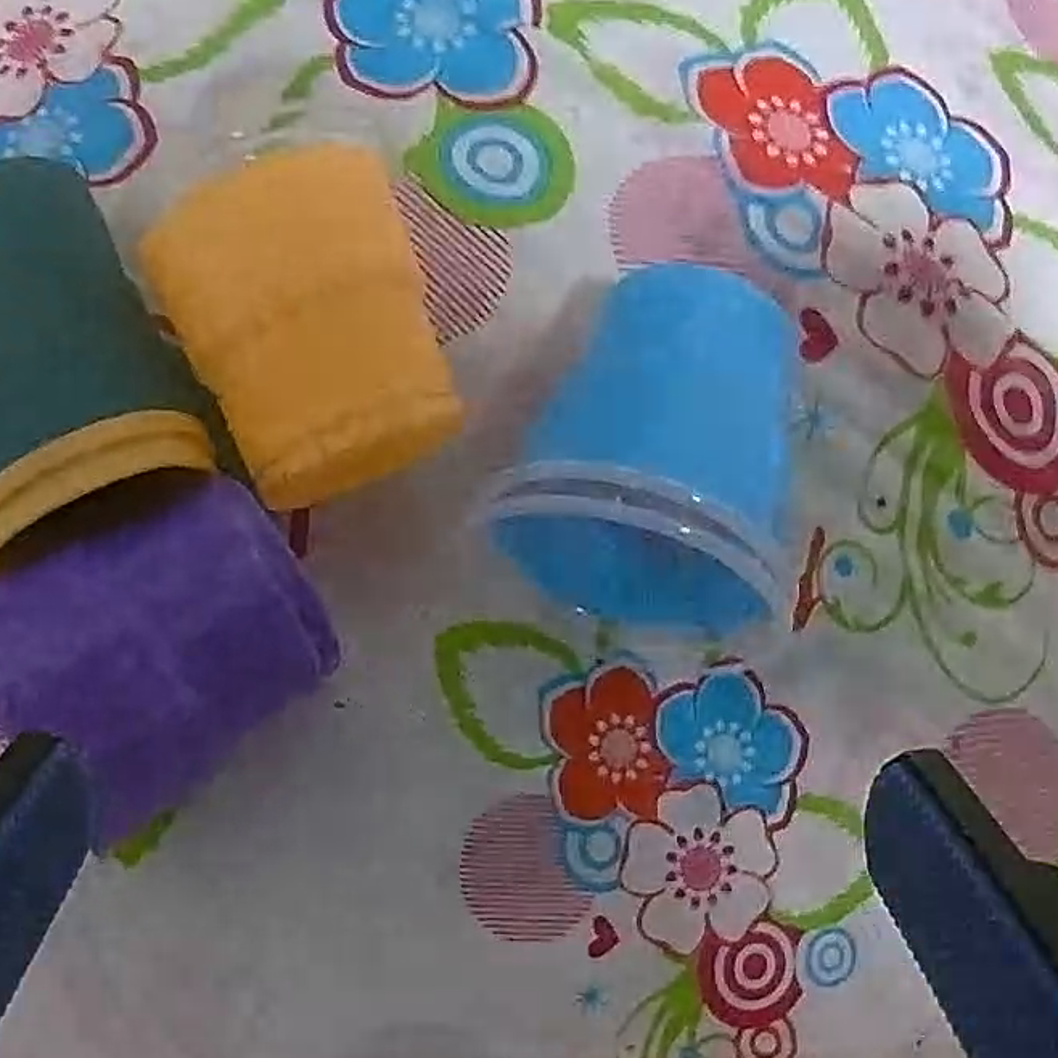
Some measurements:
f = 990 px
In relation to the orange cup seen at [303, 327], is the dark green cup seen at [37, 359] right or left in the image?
Left.

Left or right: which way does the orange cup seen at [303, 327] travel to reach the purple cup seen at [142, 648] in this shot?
Left.

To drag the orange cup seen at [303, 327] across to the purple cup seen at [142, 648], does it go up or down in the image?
Down.

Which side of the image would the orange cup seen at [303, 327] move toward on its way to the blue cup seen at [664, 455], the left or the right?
Right.

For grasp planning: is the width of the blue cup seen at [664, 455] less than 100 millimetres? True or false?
True.

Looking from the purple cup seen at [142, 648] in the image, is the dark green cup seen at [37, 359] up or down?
Up.

